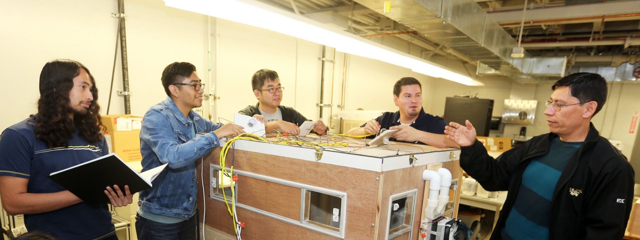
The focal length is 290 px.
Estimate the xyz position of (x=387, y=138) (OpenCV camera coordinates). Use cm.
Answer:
(31, 9, 131)

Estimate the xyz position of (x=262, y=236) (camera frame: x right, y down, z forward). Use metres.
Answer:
(-0.24, 0.50, 1.24)

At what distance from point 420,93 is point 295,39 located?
252cm

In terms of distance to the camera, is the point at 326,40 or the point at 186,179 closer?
the point at 186,179

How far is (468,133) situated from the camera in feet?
4.53

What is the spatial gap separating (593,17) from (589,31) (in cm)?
149

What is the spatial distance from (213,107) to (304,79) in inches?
58.8

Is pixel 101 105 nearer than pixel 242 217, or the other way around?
pixel 242 217

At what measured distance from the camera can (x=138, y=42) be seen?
267 cm

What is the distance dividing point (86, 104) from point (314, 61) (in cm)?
340

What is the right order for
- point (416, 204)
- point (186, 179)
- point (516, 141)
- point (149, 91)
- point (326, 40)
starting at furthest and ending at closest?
point (516, 141) → point (149, 91) → point (326, 40) → point (186, 179) → point (416, 204)

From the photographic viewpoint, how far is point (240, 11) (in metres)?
1.62

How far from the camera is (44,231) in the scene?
117cm

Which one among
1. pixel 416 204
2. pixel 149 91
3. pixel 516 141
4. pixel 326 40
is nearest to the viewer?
pixel 416 204

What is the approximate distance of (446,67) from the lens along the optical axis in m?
3.97

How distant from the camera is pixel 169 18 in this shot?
2.87 meters

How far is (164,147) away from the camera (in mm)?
1240

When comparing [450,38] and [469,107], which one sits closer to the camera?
[450,38]

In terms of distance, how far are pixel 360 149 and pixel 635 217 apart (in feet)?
7.58

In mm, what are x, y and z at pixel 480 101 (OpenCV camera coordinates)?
(3597, -422, 6477)

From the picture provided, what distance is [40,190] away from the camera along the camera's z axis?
115 centimetres

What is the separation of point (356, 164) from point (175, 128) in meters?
0.91

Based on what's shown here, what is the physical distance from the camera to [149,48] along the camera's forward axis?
2.76 m
